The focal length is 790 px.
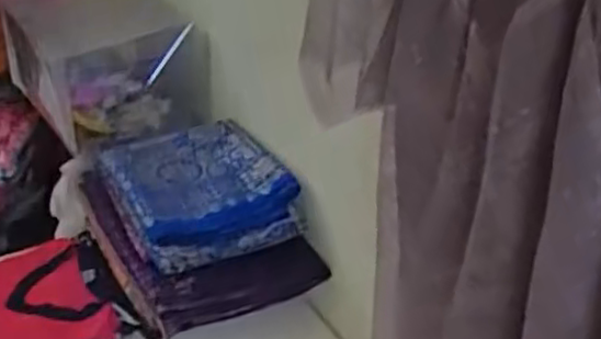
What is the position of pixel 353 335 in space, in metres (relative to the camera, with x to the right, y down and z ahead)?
(0.072, 0.227, 1.093)

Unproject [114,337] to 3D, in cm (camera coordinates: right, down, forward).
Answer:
(-26.8, 24.3, 111.5)

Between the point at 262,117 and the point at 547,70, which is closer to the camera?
the point at 547,70

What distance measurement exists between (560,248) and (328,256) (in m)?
0.49

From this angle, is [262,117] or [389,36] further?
[262,117]

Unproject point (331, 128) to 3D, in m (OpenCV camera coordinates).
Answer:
(0.032, -0.043, 0.852)

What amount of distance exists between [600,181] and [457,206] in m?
0.17

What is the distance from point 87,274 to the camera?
121.1 centimetres

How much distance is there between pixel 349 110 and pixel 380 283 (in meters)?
0.21

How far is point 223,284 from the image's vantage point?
3.462 feet

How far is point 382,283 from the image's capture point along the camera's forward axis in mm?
900

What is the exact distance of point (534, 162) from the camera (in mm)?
634

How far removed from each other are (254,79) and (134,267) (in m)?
0.45

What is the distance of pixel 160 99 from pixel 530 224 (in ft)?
2.77

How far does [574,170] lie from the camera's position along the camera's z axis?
1.923 ft

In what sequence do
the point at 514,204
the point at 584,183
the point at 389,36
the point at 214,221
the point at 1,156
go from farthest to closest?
the point at 1,156 > the point at 214,221 > the point at 389,36 > the point at 514,204 > the point at 584,183

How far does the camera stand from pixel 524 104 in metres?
0.62

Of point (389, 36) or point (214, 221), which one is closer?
point (389, 36)

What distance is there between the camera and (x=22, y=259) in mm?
1222

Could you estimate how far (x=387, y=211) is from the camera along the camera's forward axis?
837 millimetres

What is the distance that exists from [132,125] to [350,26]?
727mm

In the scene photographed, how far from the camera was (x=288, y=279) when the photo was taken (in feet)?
3.54

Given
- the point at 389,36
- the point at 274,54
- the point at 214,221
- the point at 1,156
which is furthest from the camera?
the point at 1,156
